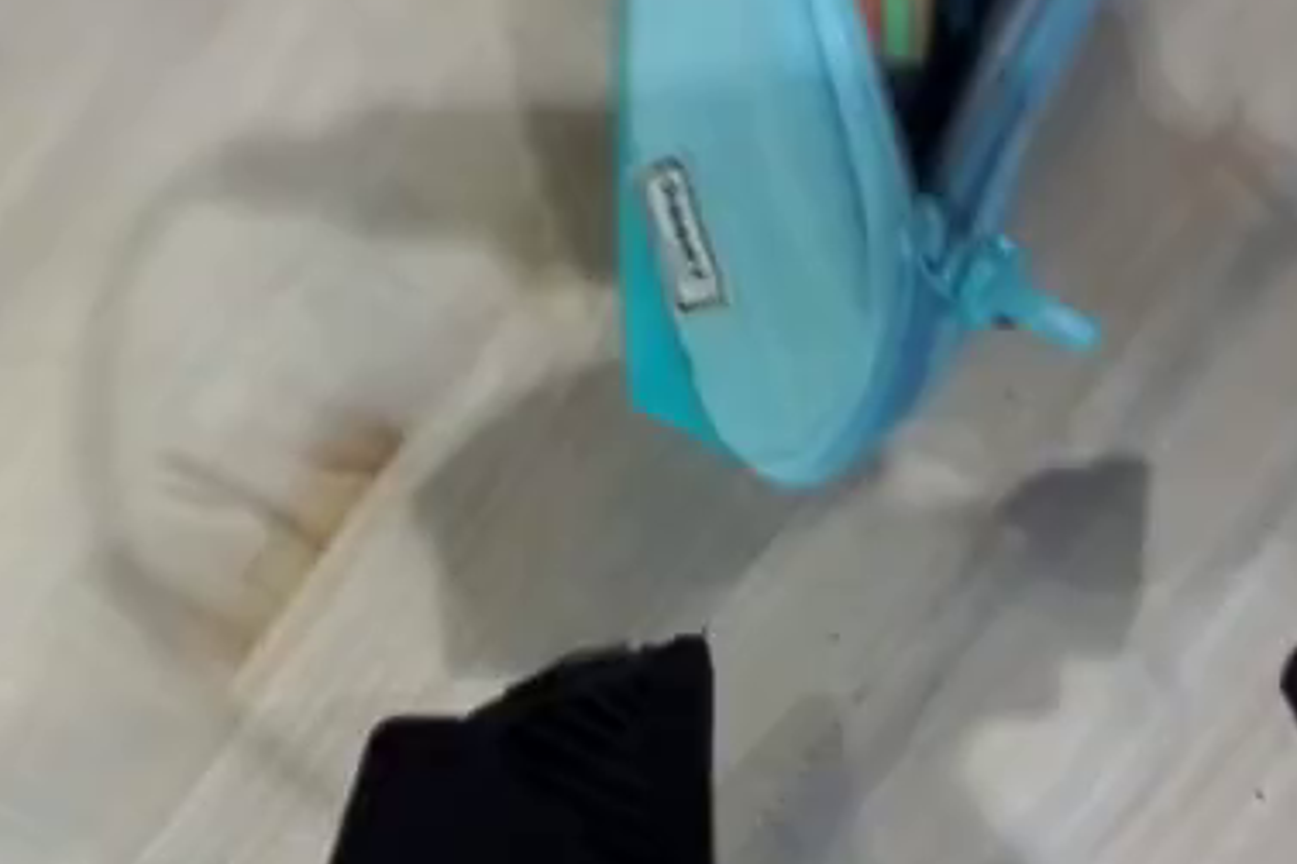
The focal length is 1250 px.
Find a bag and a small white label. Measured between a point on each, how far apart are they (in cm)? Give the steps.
Bag: pixel (817, 270), depth ≈ 24.9 cm
Small white label: pixel (672, 204), depth ≈ 27.5 cm
Offset in the image plane ≈ 3.6 cm
Depth offset = 27.5 - 24.9 = 2.6 cm
Distance = √(offset in the image plane² + depth offset²) = √(3.6² + 2.6²) = 4.4 cm
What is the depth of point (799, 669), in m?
0.344
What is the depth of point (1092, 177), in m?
0.328
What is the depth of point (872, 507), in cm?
33.7
